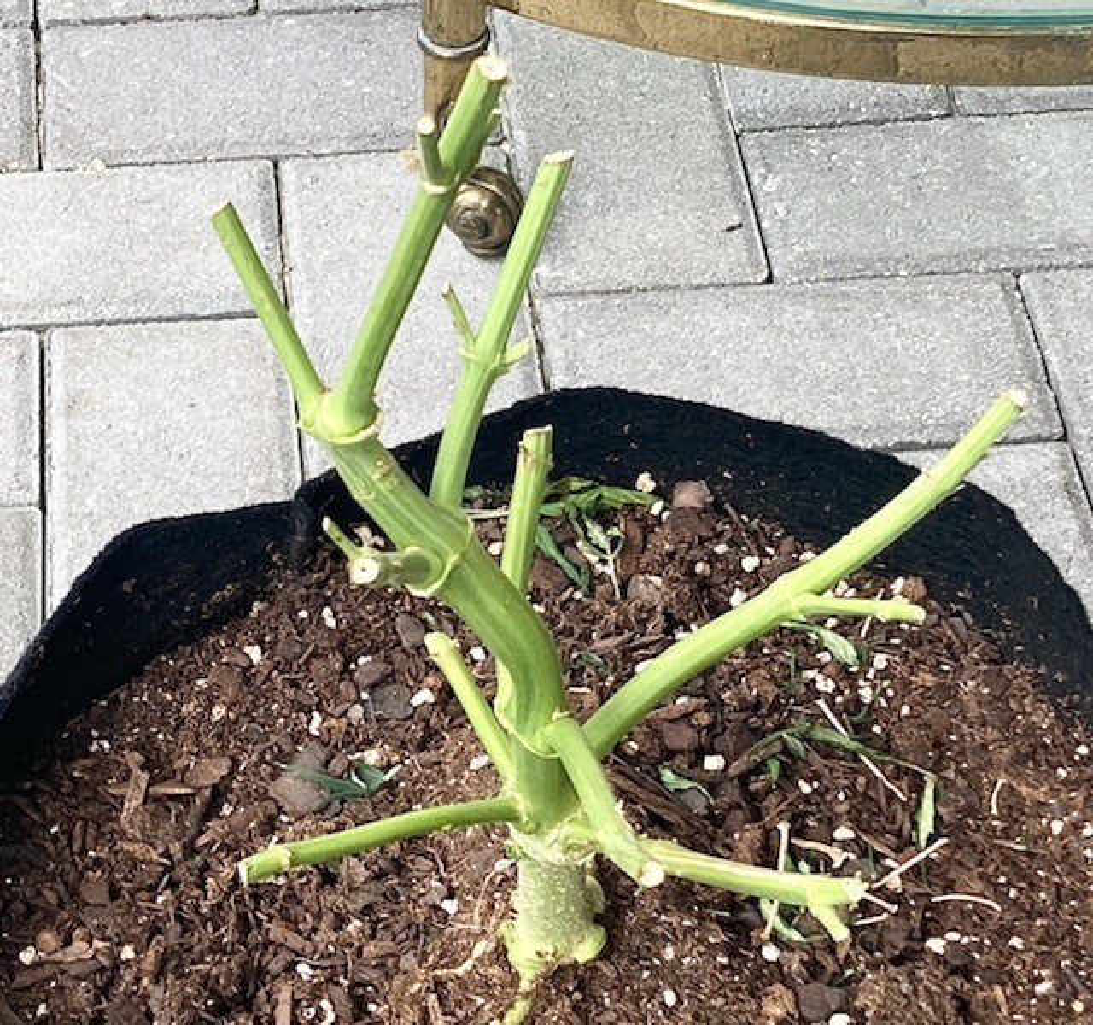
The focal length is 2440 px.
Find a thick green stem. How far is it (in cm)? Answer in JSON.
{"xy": [796, 583], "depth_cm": 69.6}
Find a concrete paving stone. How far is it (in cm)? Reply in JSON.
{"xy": [815, 352], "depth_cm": 118.9}
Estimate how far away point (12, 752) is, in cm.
90.0
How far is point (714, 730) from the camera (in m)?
0.926
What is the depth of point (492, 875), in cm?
88.2
